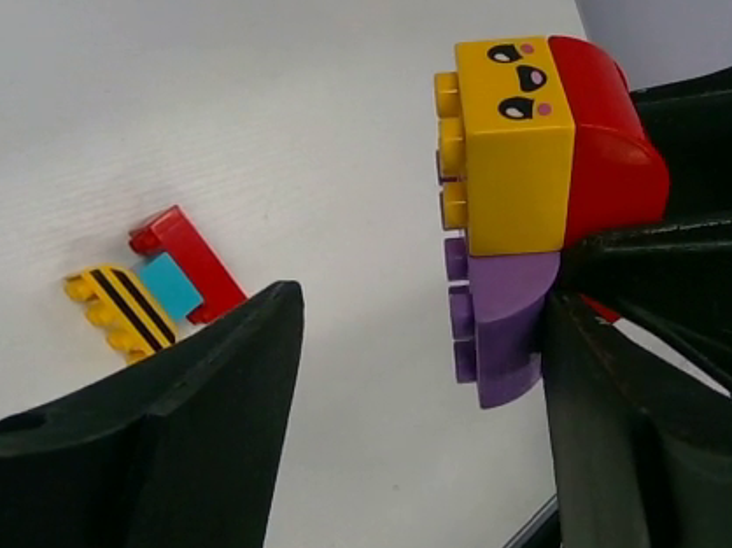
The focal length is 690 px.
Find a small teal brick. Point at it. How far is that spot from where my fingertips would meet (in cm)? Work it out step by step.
Where the fingertips would meet: pixel (416, 299), depth ≈ 14.9 cm
Small teal brick: pixel (161, 275), depth ≈ 33.6 cm
Ahead = object depth - fingertip depth = 33.6 - 14.9 = 18.7 cm
Right of the fingertips ≈ -13.2 cm
Down from the fingertips ≈ 1.0 cm
Straight-line distance = √(ahead² + right² + down²) = √(18.7² + (-13.2)² + 1.0²) = 22.9 cm
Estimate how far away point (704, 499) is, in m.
0.055
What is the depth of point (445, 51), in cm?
53.3
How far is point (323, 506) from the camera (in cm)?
41.0
